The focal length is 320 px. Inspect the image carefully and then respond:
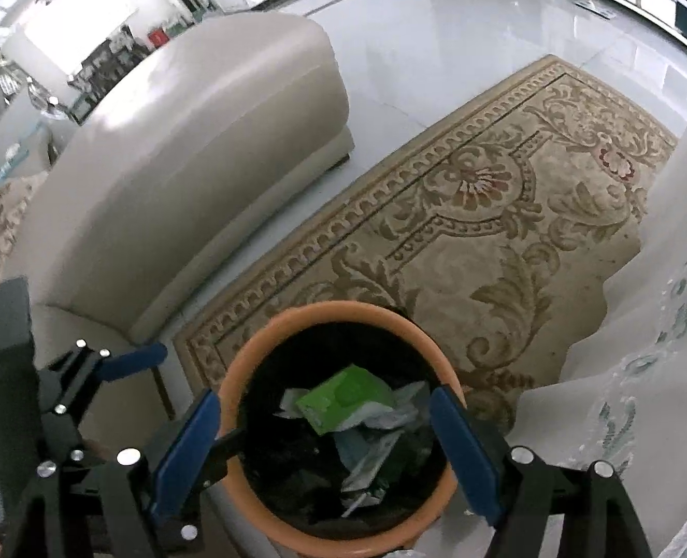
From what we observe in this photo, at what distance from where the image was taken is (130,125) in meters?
0.418

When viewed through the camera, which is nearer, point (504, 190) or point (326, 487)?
point (326, 487)

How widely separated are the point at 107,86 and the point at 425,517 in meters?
4.972

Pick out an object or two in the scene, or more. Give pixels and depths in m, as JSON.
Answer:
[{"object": "bin", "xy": [340, 308], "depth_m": 0.304}, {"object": "green box", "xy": [346, 397], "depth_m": 0.375}]

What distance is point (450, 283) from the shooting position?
544 mm

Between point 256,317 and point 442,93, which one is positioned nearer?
point 256,317

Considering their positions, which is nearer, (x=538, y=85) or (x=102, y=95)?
(x=538, y=85)

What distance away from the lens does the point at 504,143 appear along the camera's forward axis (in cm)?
63.4

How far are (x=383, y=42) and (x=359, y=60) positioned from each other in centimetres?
17.7

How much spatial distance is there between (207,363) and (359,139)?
0.662 metres

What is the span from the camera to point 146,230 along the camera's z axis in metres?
0.474

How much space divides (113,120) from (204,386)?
60.0cm

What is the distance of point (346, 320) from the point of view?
30.8 centimetres

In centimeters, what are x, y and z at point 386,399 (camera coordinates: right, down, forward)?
(5.4, 14.7, 36.8)

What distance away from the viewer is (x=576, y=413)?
18.2 centimetres

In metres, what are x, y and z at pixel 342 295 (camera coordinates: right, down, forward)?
(-0.001, 0.031, 0.597)

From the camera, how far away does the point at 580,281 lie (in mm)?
465

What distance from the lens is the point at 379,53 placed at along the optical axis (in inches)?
38.99
